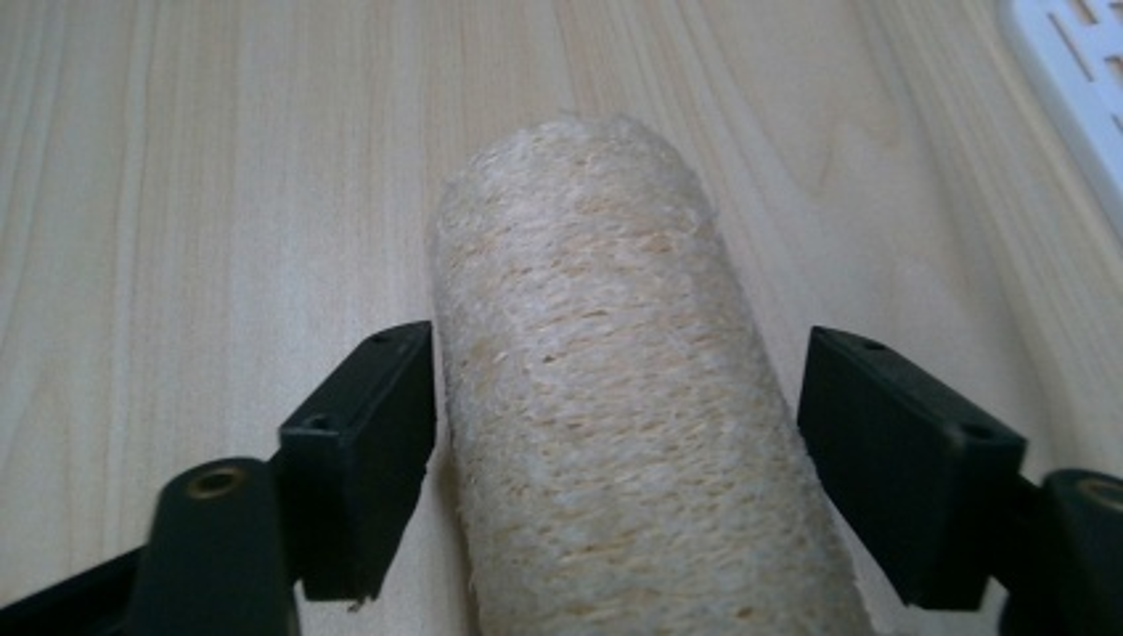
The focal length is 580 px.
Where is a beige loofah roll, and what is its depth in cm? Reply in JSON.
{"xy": [650, 526], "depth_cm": 6.0}
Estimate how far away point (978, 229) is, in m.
0.124
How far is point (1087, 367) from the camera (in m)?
0.113
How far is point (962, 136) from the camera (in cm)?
13.2
